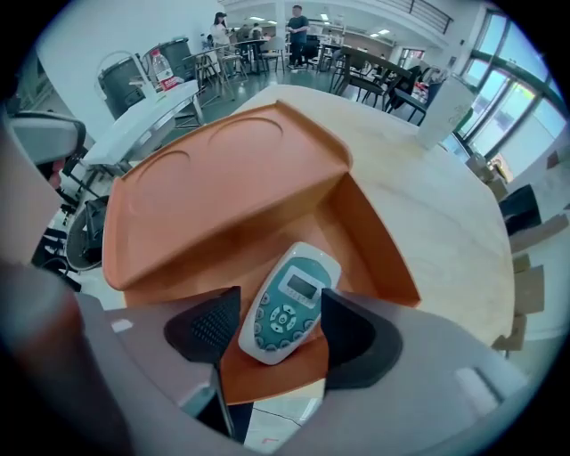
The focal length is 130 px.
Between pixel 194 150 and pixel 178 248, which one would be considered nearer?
pixel 178 248

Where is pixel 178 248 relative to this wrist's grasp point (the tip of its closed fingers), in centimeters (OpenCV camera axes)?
(-6.9, -3.6, -2.3)

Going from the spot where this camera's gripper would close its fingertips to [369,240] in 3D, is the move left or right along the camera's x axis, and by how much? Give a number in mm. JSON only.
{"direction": "right", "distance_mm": 88}

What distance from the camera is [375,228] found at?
10.4cm

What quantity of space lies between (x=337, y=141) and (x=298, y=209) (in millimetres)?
73

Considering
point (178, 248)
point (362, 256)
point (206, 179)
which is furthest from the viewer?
point (362, 256)

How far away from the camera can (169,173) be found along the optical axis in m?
0.11

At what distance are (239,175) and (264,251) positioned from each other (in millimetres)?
81

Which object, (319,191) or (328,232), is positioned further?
(328,232)

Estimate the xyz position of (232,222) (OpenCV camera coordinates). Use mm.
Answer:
(-35, -2, 91)

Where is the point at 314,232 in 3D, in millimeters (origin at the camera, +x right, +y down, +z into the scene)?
(35, 9, 151)

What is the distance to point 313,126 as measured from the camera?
0.12 metres

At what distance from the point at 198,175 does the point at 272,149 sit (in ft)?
0.23

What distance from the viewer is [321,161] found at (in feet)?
0.35

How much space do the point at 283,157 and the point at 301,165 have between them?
0.02 m

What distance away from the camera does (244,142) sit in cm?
11.9

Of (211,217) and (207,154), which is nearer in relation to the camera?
(211,217)

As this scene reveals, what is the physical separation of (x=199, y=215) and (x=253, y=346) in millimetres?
114

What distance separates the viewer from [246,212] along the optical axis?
0.09 meters

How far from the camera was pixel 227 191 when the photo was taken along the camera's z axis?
99 mm

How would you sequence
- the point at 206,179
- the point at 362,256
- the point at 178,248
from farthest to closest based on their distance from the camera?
the point at 362,256, the point at 206,179, the point at 178,248

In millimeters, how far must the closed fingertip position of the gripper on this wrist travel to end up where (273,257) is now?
39

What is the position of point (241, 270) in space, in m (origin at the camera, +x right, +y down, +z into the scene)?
(-0.044, 0.048, 0.136)

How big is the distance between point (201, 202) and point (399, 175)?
304 mm

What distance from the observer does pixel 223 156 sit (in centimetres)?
11.3

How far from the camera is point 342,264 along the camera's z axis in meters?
0.14

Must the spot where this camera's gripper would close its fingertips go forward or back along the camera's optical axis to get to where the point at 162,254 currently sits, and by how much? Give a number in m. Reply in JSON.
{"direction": "back", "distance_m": 0.025}
